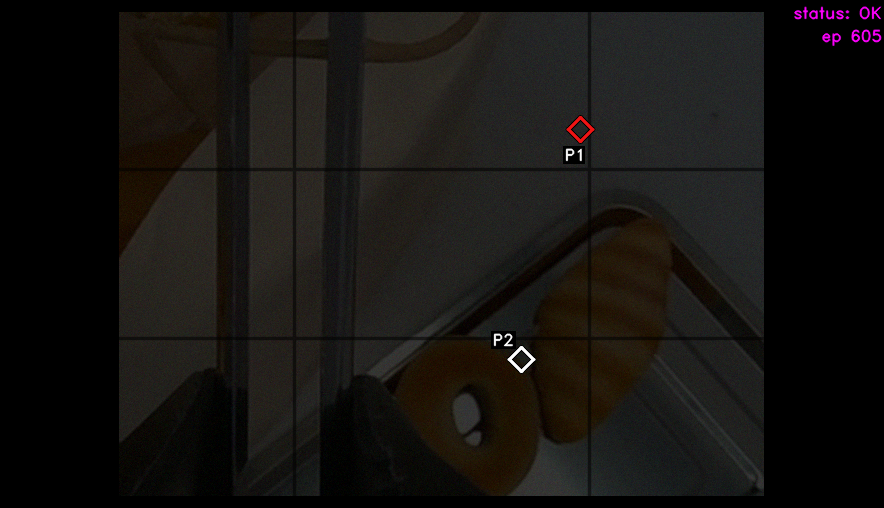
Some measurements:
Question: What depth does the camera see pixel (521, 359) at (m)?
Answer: 0.514 m

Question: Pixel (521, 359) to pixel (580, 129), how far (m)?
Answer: 0.156 m

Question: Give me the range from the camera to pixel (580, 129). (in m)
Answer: 0.558 m

